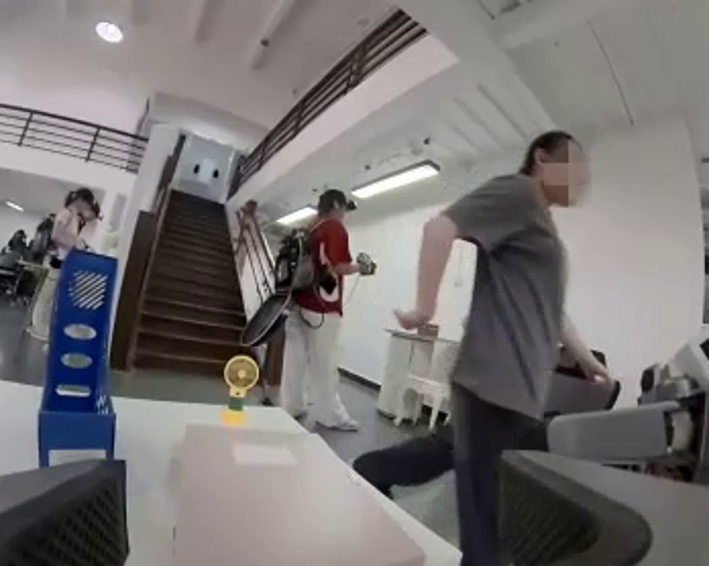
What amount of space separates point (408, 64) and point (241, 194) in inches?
158.04

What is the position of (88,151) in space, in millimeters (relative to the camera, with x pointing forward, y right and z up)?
(4579, -5164, 2750)

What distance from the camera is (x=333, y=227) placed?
202.3cm

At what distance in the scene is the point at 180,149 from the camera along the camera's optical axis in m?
5.819

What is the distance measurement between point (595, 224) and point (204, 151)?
335.03 inches

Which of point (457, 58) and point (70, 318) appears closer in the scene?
point (70, 318)

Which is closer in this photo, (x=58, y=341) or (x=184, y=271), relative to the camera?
(x=58, y=341)

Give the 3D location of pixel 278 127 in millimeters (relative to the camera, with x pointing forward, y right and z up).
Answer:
(4766, -1221, 2629)

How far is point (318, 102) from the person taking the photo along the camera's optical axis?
361.4 centimetres

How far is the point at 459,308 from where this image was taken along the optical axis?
2.860 metres

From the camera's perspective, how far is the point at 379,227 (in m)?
4.055

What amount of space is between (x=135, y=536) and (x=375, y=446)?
1837 mm

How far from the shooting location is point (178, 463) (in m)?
0.405

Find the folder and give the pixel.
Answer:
(78, 361)

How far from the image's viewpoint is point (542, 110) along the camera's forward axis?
185.4cm

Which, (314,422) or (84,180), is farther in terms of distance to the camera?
(84,180)

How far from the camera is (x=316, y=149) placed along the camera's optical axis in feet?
9.786

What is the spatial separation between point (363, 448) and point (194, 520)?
5.741 ft
